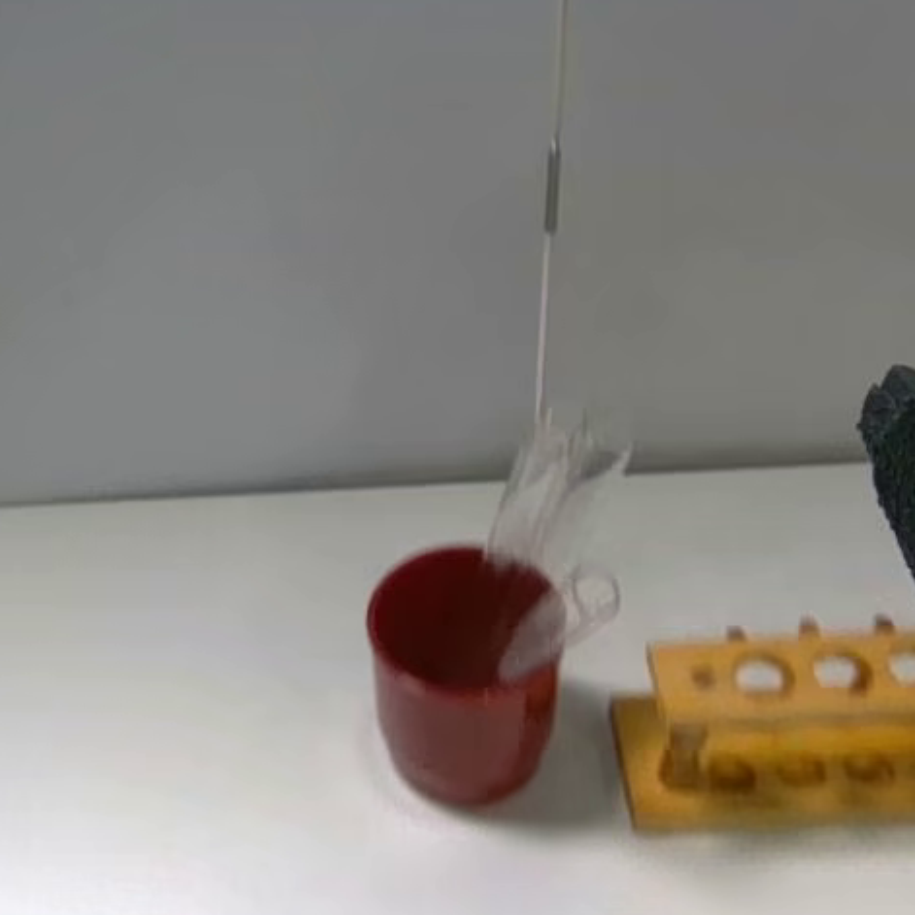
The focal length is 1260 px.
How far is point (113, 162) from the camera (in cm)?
58.0
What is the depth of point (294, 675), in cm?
61.2
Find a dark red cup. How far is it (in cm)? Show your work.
Pixel: (461, 719)
Edge pixels: (457, 546), (472, 806)
Apparent span = √((472 - 457)² + (806 - 546)²) = 260 px
Real span ≈ 11.1 cm
Depth = focal length · real span / apparent span = 1260 · 11.1 / 260 = 53.8 cm
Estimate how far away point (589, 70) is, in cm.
54.4
